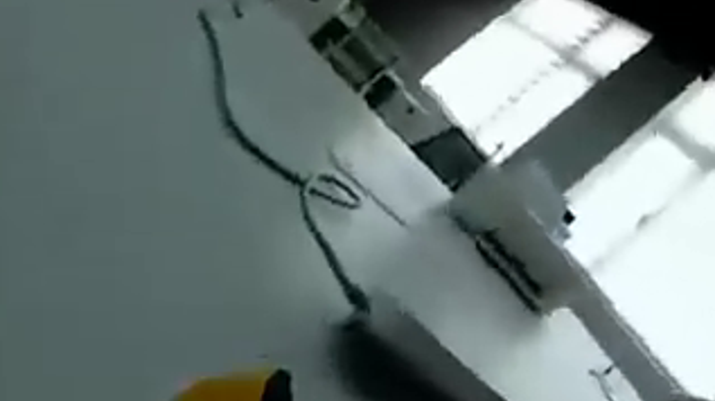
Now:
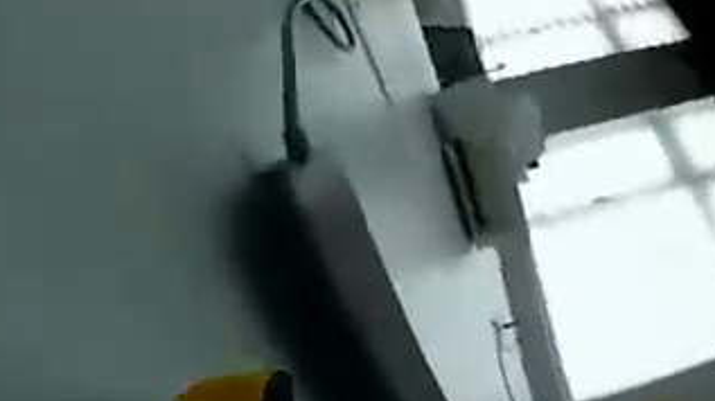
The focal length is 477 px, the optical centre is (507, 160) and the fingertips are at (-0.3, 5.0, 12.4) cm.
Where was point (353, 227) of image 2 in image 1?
[427, 343]
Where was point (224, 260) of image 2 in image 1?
[347, 389]
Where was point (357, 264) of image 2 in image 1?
[442, 366]
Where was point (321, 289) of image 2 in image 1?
[422, 388]
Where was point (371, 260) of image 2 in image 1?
[450, 361]
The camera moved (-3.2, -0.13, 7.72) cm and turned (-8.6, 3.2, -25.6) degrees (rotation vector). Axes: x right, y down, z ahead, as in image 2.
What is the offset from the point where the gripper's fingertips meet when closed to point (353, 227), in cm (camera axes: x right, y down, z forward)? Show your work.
Same point in image 1: (427, 343)
Lens distortion: too large to triangulate
Depth by eye ≈ 19.5 cm
Right of the camera ≈ -6.6 cm
Down from the camera ≈ 2.9 cm
Offset = (right, down, depth) - fingertips = (-6.6, 2.9, 19.5) - (-0.3, 5.0, 12.4) = (-6.3, -2.1, 7.1) cm
Is that point where the fingertips would close? no
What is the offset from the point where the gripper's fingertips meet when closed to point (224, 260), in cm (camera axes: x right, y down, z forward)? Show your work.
Same point in image 1: (347, 389)
Lens distortion: too large to triangulate
Depth by eye ≈ 15.5 cm
Right of the camera ≈ -10.8 cm
Down from the camera ≈ 3.8 cm
Offset = (right, down, depth) - fingertips = (-10.8, 3.8, 15.5) - (-0.3, 5.0, 12.4) = (-10.5, -1.2, 3.1) cm
Is that point where the fingertips would close? no
